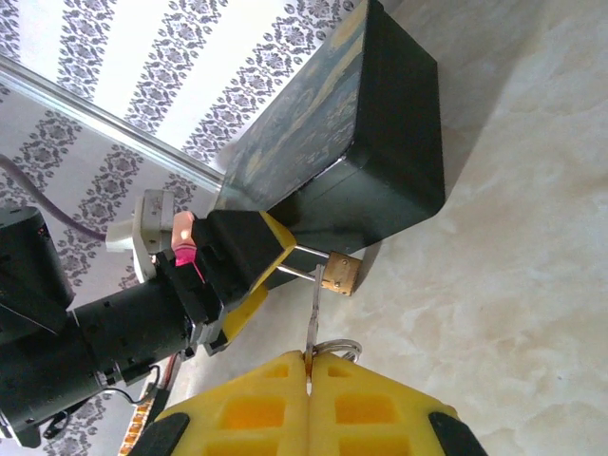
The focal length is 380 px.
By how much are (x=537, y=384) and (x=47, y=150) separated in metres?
0.881

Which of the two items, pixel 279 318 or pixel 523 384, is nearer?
pixel 523 384

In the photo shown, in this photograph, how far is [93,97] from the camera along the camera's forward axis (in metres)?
0.768

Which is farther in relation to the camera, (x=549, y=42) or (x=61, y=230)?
(x=61, y=230)

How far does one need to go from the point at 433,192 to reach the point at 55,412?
27.4 centimetres

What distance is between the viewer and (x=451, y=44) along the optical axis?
328mm

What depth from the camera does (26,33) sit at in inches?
25.75

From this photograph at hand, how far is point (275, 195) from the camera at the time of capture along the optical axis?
28.2cm

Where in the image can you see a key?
(314, 314)

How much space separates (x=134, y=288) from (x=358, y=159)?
0.173 metres

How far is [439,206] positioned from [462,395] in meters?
0.121

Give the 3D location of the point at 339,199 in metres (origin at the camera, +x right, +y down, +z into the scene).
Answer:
(0.024, -0.022, 0.254)

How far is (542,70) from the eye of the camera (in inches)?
9.15

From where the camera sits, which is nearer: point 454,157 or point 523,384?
point 523,384

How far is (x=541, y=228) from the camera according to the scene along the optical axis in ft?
0.625

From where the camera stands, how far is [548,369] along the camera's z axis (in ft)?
0.528

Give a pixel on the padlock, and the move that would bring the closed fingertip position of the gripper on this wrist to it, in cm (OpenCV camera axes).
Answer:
(340, 274), offset (2.8, -0.2, 20.0)

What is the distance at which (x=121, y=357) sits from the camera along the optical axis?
0.233 metres

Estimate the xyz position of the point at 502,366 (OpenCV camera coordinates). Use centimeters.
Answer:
(9.5, 6.4, 17.8)
